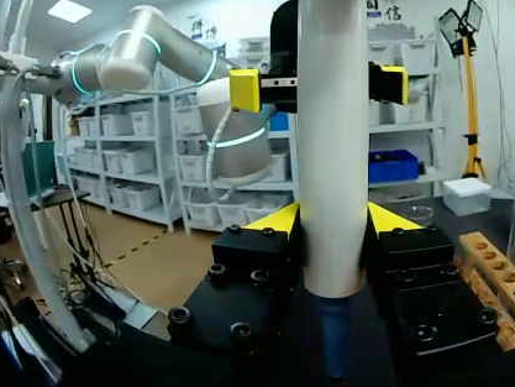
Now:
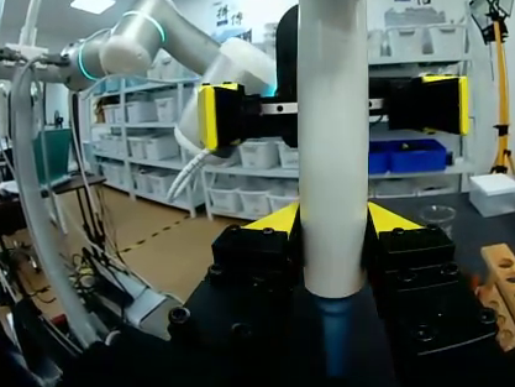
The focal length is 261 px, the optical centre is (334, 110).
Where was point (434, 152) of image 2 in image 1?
[406, 162]
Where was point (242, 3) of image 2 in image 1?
[216, 17]
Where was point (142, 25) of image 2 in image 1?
[140, 42]
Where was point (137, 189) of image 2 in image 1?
[113, 204]
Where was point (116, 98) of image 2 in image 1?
[91, 110]
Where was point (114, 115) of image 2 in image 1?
[88, 128]
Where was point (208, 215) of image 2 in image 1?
[185, 229]
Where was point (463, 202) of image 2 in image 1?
[438, 204]
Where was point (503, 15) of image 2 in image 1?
[471, 30]
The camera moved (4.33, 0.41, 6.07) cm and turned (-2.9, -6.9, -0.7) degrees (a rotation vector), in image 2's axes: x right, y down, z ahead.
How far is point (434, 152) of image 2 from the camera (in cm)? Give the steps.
Match in image 1: (406, 162)
Lens distortion: too large to triangulate
Depth by eye: about 171.3 cm
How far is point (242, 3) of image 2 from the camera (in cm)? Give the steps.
Match in image 1: (216, 17)
Lens distortion: too large to triangulate
Depth by eye: about 264.7 cm
